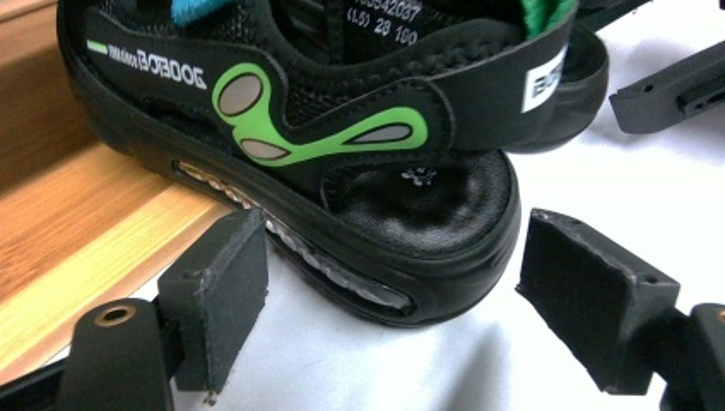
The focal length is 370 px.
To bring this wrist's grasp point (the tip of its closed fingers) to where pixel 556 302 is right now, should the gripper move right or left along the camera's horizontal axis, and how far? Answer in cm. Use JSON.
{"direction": "right", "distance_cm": 3.3}

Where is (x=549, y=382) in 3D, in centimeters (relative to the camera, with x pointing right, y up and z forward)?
(5.4, -5.1, 10.6)

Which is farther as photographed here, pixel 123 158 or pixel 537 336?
pixel 123 158

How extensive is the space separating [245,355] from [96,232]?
0.232ft

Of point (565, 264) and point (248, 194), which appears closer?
point (565, 264)

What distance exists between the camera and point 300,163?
3.78 inches

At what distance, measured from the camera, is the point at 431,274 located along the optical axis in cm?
9.5

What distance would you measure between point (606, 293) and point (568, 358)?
0.054m

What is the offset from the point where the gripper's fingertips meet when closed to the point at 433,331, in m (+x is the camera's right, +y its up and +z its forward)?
(0.012, -0.031, 0.001)

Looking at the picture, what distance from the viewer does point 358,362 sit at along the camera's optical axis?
109 millimetres

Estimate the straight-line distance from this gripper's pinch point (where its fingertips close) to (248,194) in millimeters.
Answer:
46

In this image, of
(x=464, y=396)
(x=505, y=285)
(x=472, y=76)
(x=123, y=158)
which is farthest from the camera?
(x=123, y=158)

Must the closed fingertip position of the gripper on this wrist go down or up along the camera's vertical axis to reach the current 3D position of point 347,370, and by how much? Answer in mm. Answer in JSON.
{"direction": "down", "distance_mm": 40}

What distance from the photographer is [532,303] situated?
0.088m

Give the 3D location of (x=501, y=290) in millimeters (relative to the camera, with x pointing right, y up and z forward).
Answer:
(46, -28, 123)

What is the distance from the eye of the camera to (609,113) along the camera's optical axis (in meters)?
0.178

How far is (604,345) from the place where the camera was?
68 mm

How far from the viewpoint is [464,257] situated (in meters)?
0.095

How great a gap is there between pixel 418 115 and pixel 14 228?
146 mm

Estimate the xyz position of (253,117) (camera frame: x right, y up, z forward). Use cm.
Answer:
(-2.8, 2.3, 9.5)

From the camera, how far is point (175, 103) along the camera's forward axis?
0.108 meters

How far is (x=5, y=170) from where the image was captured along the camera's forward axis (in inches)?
5.73

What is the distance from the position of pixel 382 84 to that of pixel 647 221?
12.7 centimetres

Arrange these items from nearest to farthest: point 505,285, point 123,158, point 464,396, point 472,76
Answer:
point 472,76
point 464,396
point 505,285
point 123,158

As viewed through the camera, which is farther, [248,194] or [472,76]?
[248,194]

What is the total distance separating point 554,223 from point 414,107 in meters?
0.041
